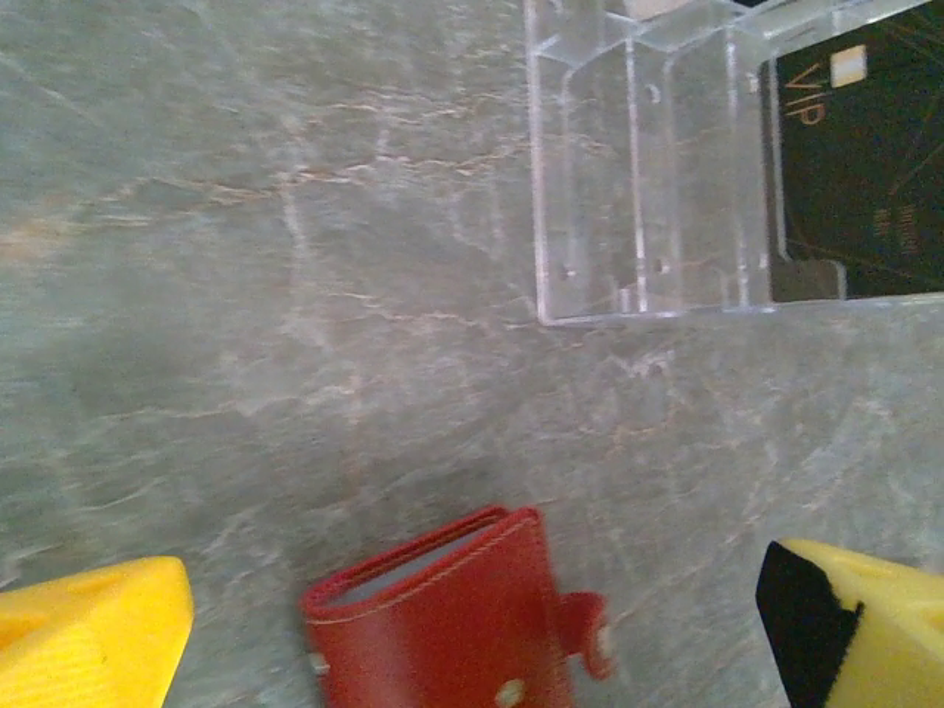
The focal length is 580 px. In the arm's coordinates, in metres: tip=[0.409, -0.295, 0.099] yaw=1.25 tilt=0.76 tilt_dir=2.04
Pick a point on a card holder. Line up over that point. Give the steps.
Card holder: pixel (443, 627)
Going straight down, the gripper lands at: (311, 495)
Gap right in the image ≈ 0.028 m
Gap up in the image ≈ -0.035 m
Image right, in the arm's axes = (cos(yaw), sin(yaw)) = (cos(1.25), sin(1.25)) = (0.315, 0.949)
Image up, in the arm's axes = (-sin(yaw), cos(yaw)) = (-0.949, 0.315)
Move = gap right · image right + gap up · image up = 0.028 · (0.315, 0.949) + (-0.035) · (-0.949, 0.315) = (0.042, 0.016) m
Target = tip + move = (0.409, -0.295) + (0.042, 0.016) = (0.451, -0.279) m
Length of the move = √(0.042² + 0.016²) = 0.045 m
Lined up before moving (within 0.02 m)? 0.045 ≥ 0.02, so no
